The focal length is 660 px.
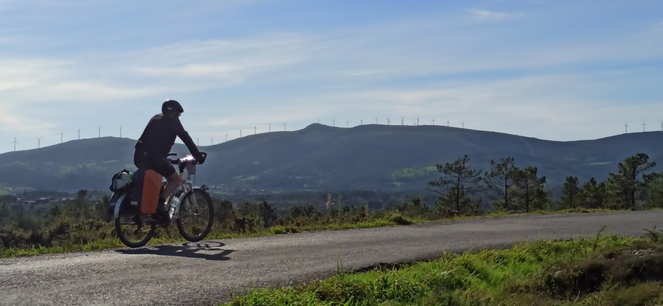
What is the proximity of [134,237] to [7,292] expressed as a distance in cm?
378

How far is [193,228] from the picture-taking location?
404 inches

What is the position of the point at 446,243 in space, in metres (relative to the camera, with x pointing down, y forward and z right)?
(1.32, 9.69, 1.68)

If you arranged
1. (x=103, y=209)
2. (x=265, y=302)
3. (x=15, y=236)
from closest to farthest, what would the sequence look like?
(x=265, y=302)
(x=15, y=236)
(x=103, y=209)

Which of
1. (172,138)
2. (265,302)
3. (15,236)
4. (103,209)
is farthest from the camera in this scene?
(103,209)

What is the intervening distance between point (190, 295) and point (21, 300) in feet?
4.44

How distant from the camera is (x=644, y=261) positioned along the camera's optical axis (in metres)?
7.41

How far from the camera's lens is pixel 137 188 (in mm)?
9328

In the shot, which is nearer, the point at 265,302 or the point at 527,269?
the point at 265,302

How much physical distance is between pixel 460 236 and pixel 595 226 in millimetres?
3575

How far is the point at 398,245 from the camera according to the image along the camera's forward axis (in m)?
9.45

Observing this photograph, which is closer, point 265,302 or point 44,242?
point 265,302

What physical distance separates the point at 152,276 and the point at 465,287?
10.3 ft

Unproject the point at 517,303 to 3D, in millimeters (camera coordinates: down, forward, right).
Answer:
(1453, 6398, 1789)

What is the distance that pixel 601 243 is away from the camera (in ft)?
30.3

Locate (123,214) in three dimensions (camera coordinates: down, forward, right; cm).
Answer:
(86, 927, -290)

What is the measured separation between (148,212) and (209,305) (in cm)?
432

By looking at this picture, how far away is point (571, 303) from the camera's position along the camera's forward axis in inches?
262

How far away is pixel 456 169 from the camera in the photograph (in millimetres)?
54062

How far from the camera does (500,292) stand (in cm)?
676

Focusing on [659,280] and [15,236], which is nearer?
[659,280]

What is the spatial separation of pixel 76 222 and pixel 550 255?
888 centimetres

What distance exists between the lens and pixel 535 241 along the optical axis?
31.6 feet
